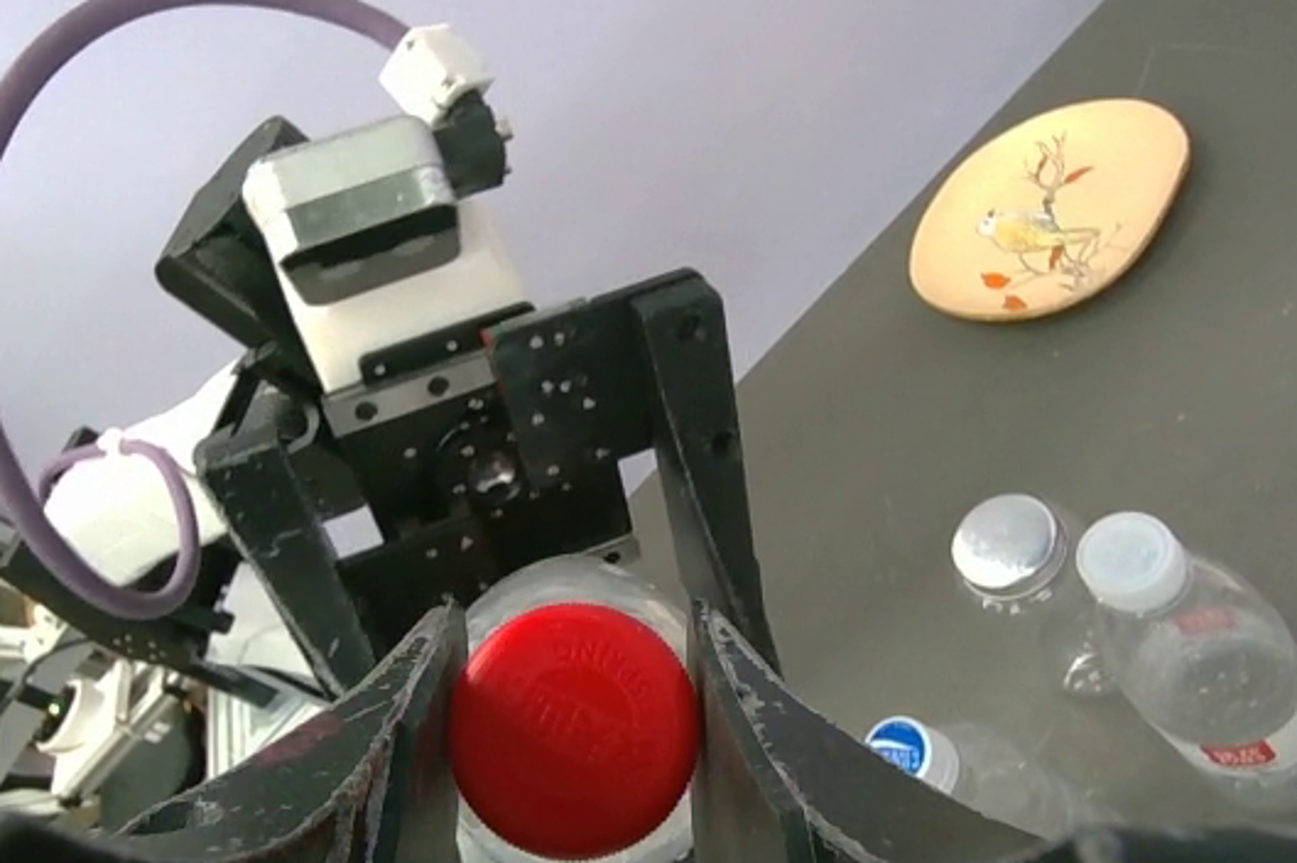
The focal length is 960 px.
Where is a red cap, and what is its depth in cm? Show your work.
Location: (572, 709)
Endpoints: (573, 604), (573, 859)
Apparent size = 859 - 604 = 255 px
Real size ≈ 3.1 cm
Distance from the camera = focal length · real size / apparent size = 960 · 3.1 / 255 = 11.7 cm
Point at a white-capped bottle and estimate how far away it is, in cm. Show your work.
Location: (1209, 665)
Endpoints: (1149, 722), (1267, 604)
Apparent size = √((1267 - 1149)² + (722 - 604)²) = 167 px
Real size ≈ 6.5 cm
Distance from the camera = focal length · real size / apparent size = 960 · 6.5 / 167 = 37.4 cm
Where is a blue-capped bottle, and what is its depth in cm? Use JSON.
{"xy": [969, 763], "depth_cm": 38.1}
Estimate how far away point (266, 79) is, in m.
0.680
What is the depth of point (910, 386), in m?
0.736
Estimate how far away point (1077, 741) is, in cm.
52.5
